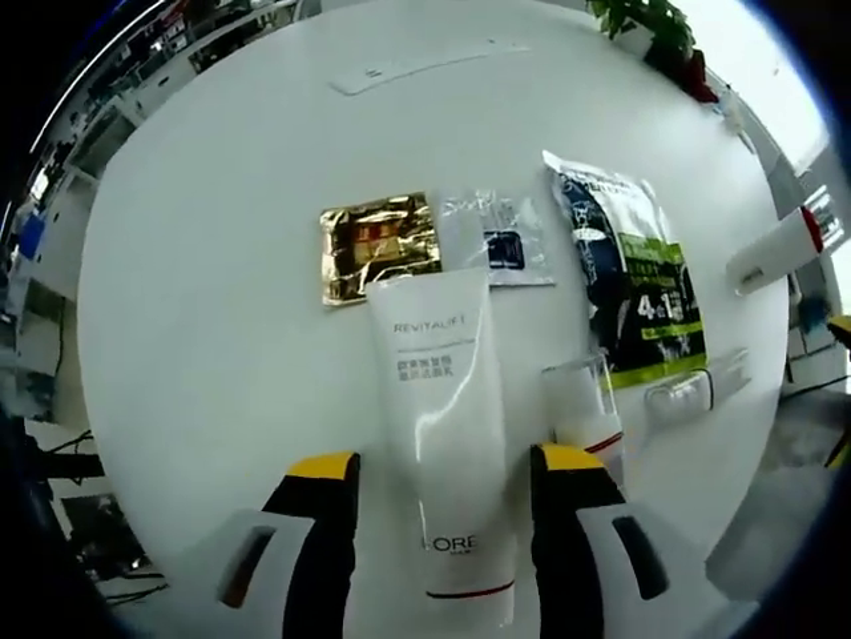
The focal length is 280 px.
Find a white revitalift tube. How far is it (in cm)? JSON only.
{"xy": [432, 318], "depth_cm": 13.4}
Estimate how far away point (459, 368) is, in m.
0.125
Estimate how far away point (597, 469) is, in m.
0.073
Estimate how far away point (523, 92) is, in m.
0.202
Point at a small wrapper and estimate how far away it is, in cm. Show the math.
Pixel: (376, 240)
Opposite edges: (322, 259), (436, 238)
Size in the image = sqrt((436 - 322)^2 + (259 - 238)^2) = 116 px
Actual size ≈ 6.4 cm
Depth = focal length * actual size / size in the image = 280 * 6.4 / 116 = 15.4 cm
